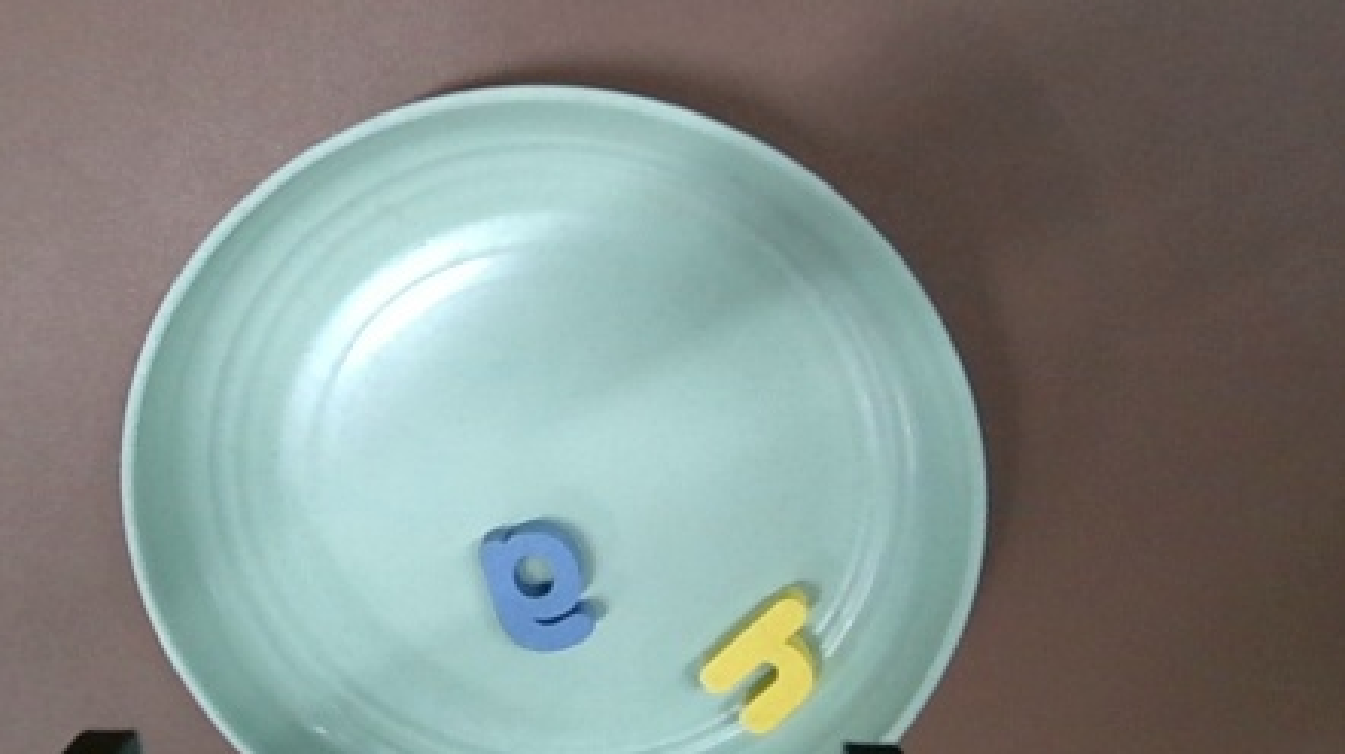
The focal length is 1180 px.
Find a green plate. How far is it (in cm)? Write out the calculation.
Position in the image: (345, 308)
Opposite edges: (123, 487), (984, 487)
Span in pixels = 984 - 123 = 861 px
Actual span ≈ 19.7 cm
Depth = focal length · actual span / span in pixels = 1180 · 19.7 / 861 = 27.0 cm
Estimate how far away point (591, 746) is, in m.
0.31
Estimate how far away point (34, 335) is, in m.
0.29
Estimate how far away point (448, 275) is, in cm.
27.9
